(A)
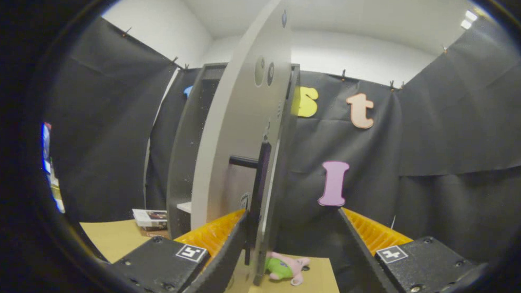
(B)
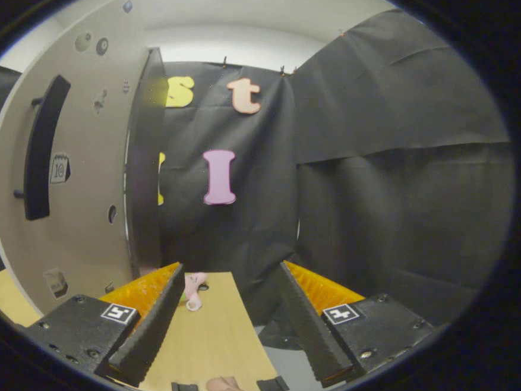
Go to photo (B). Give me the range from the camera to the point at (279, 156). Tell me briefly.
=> 37 in or so.
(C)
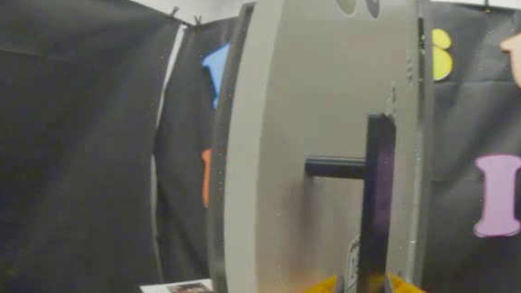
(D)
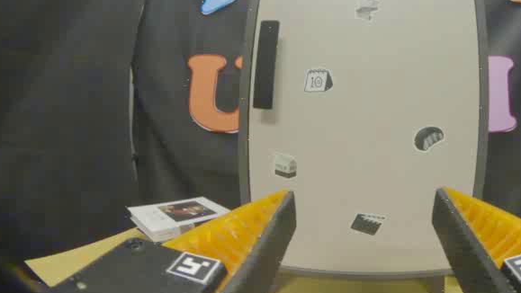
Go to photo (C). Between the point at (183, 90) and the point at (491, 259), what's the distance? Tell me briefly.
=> They're about 58 in apart.
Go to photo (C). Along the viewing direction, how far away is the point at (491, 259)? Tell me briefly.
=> Maybe 25 in.
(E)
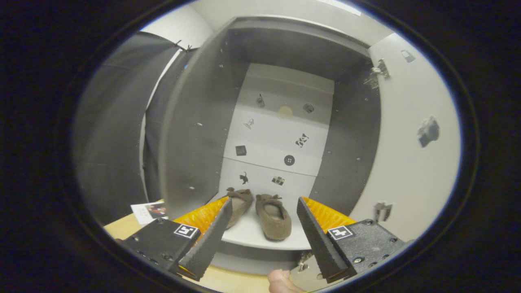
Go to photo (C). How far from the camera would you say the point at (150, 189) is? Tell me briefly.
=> Somewhere near 52 in.
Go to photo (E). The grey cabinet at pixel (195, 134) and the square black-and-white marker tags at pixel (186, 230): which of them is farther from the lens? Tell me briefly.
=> The grey cabinet is further.
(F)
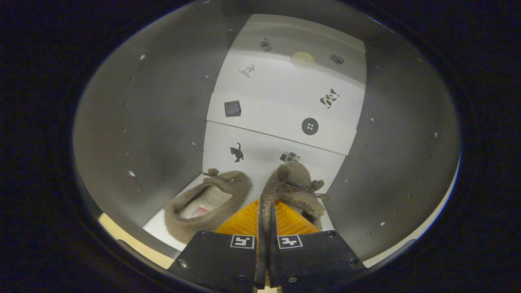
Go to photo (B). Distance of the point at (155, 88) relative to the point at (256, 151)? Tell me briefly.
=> It comes to 23 in.
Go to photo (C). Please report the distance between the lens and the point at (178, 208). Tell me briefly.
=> 49 in from the camera.
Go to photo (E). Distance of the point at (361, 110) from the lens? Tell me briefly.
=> Maybe 10 in.
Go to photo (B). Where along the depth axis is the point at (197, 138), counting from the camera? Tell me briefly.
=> 34 in from the camera.
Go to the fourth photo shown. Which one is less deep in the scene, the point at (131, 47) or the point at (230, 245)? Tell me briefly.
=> The point at (230, 245) is nearer the lens.
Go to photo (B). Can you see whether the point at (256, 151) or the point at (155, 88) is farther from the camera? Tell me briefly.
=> The point at (256, 151) lies farther out.
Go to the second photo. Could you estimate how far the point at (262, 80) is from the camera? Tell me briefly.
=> 37 in from the camera.
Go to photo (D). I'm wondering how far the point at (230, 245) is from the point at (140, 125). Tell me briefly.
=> Straight line: 50 in.
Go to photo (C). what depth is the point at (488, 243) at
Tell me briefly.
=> Looks like 26 in.
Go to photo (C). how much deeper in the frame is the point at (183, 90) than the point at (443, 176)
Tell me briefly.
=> Roughly 23 in farther from the camera.
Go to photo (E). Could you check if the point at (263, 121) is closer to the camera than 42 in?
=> yes
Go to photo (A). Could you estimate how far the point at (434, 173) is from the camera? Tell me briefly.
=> Roughly 17 in from the viewpoint.
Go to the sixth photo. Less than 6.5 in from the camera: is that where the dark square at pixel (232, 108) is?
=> no
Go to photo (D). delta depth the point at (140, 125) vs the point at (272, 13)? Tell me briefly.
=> by 32 in
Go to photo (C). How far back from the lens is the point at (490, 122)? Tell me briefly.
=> The point at (490, 122) sits about 28 in away.
